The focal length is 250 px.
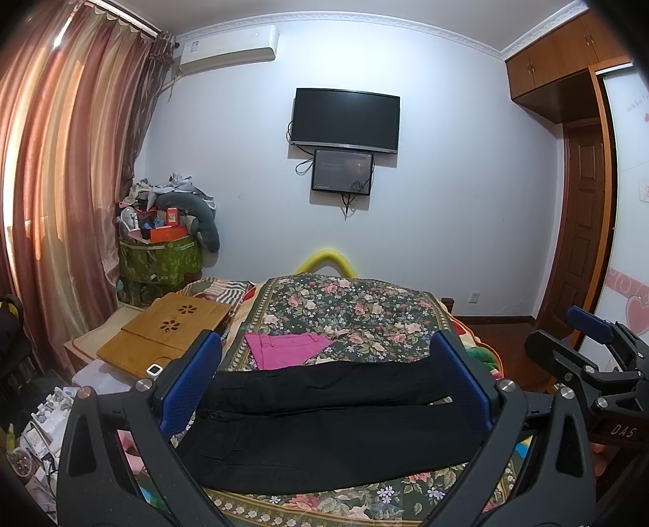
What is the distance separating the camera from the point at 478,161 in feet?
5.140

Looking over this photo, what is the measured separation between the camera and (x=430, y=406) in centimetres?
42.5

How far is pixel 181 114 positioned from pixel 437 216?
2239mm

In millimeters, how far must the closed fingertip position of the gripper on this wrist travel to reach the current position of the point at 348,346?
574

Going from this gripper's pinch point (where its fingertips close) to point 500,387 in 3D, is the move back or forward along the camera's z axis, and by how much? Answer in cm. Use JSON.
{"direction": "back", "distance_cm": 6.8}

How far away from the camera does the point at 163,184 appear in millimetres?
1707

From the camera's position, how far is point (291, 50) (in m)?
1.399

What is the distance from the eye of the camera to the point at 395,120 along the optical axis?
58.01 inches

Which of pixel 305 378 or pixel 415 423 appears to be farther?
pixel 305 378

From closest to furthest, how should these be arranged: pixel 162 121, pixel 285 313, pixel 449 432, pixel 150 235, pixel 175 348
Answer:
pixel 449 432, pixel 175 348, pixel 285 313, pixel 150 235, pixel 162 121

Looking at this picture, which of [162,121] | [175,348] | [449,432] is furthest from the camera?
[162,121]

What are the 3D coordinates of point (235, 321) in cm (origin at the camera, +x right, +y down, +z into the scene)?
(-32.6, 21.6, 85.0)

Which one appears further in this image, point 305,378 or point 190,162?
point 190,162

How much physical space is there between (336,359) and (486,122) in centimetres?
206.1

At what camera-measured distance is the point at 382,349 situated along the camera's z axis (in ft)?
2.221

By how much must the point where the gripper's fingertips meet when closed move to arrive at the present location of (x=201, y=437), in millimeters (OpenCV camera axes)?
(-220, 278, 190)

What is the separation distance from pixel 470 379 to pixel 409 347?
72.7 cm

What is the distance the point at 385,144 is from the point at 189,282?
1.702 metres

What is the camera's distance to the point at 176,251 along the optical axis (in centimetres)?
145.6

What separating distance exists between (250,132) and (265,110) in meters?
0.200

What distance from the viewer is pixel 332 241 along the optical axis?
5.895 feet

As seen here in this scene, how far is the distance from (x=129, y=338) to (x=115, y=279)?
1.062 m

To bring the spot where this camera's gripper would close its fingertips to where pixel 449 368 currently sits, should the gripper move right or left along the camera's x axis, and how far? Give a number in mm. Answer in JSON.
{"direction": "right", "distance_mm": 52}

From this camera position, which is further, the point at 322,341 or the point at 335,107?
the point at 335,107

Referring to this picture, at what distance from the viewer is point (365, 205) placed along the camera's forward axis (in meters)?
1.715

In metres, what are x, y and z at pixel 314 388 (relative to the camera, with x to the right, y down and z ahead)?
(-0.022, 0.268, 0.478)

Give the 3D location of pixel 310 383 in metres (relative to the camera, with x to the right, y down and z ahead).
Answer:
(-0.032, 0.265, 0.498)
